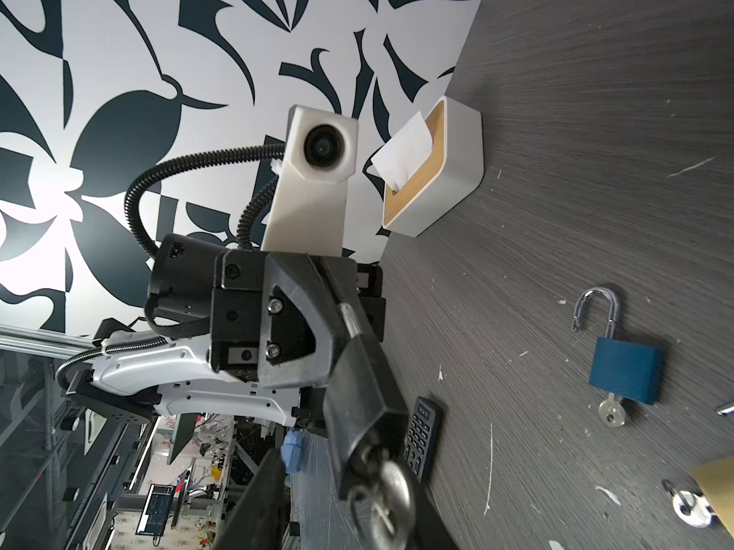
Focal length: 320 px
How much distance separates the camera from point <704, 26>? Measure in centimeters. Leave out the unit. 25.6
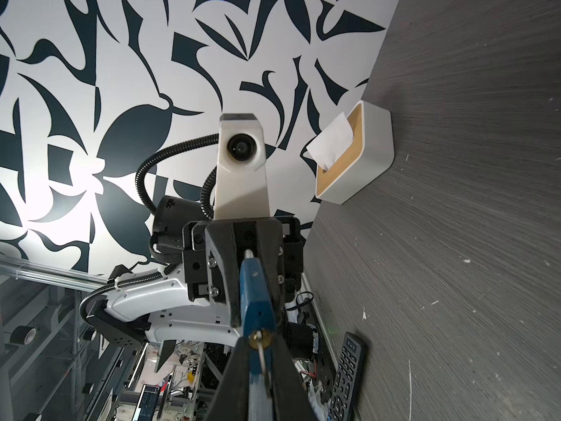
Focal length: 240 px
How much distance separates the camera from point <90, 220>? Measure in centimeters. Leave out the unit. 64.9
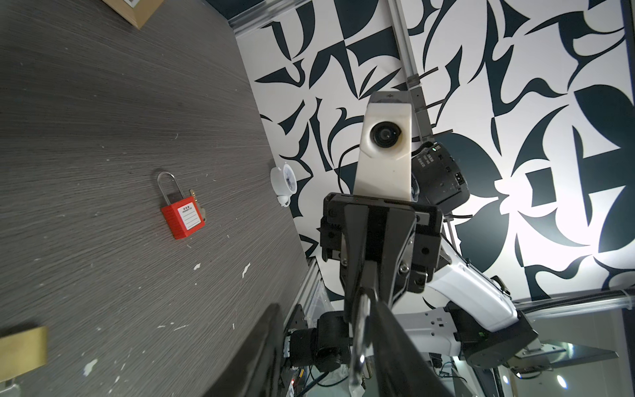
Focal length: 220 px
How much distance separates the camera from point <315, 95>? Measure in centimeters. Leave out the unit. 68.5
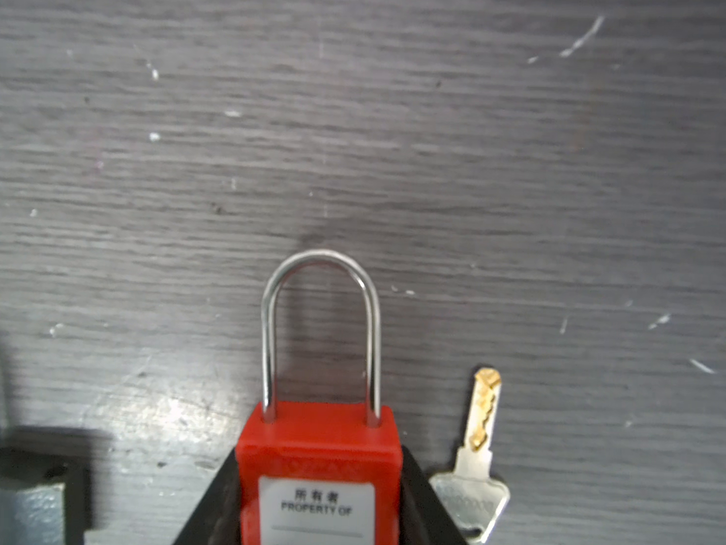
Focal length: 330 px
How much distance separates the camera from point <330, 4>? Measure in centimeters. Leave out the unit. 8.1
